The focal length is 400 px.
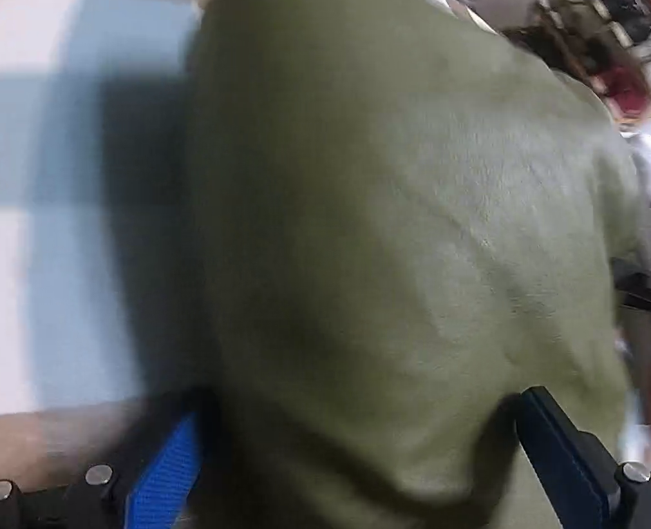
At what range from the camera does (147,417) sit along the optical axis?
0.102 metres

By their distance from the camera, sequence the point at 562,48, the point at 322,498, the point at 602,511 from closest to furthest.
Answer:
the point at 602,511 → the point at 322,498 → the point at 562,48

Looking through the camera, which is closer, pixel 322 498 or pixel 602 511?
pixel 602 511

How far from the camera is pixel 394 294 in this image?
8.3 cm

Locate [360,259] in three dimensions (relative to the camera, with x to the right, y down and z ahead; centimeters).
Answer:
(0.7, -0.1, 8.2)

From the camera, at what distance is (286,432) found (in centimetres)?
8.2

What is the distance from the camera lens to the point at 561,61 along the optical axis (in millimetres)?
1204

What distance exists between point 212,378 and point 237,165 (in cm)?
6.5

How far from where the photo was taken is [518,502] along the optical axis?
0.093 metres

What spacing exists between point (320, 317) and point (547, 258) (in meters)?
0.075

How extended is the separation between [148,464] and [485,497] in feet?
0.275

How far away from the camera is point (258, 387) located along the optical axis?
8.5cm

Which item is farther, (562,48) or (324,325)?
(562,48)

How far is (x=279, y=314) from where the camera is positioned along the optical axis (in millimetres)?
84

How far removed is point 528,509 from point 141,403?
4.67 inches

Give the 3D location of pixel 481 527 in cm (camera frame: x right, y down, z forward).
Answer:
(4.1, 7.1, 8.7)

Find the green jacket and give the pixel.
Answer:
(398, 232)

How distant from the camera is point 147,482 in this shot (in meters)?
0.069
